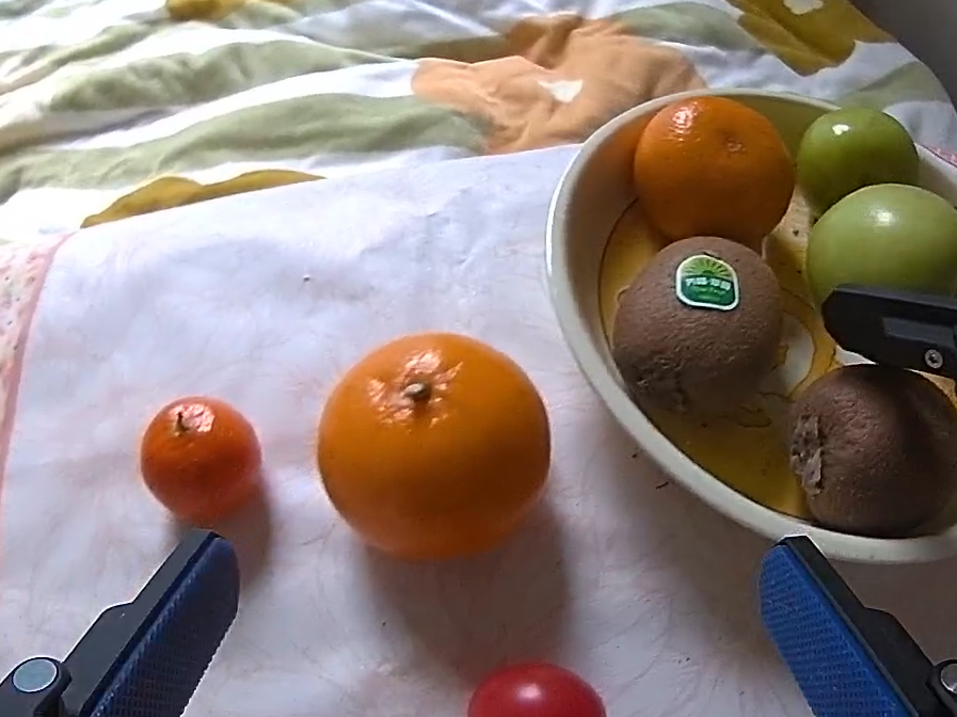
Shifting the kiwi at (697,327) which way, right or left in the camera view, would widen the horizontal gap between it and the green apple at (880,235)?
left
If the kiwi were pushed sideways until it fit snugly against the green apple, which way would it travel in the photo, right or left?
right
